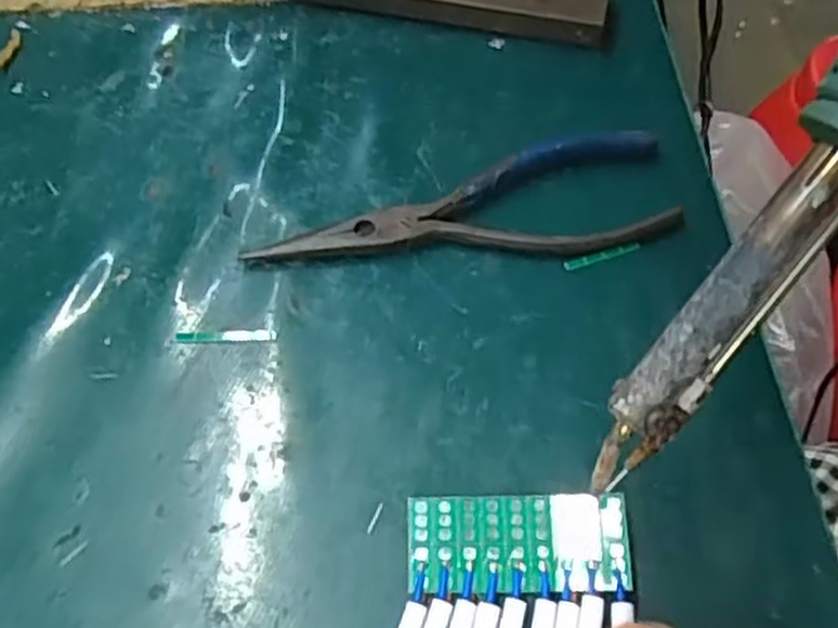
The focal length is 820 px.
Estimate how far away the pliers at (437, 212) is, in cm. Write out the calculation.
Opposite edges: (242, 254), (651, 159)
True size across the line of sight ≈ 15.5 cm
Apparent size = √((651 − 242)² + (254 − 159)²) = 420 px
Distance from the camera = focal length × true size ÷ apparent size = 820 × 15.5 ÷ 420 = 30.3 cm
